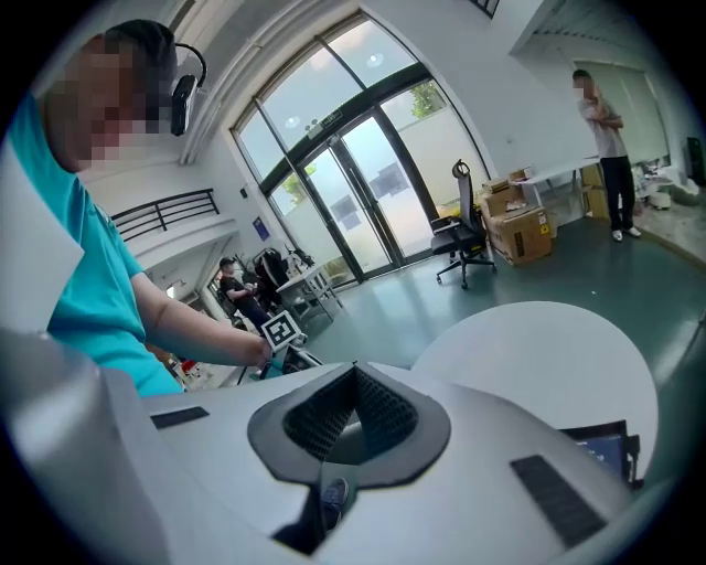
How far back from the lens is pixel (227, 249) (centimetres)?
That's 334 cm.
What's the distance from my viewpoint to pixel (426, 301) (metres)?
I'd say 1.59 m.
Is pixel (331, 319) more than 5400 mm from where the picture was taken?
nope
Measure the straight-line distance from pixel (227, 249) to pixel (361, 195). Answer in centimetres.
Approximately 341 cm.
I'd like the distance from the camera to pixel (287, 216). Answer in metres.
Roughly 2.83 m.
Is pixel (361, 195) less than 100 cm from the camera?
nope
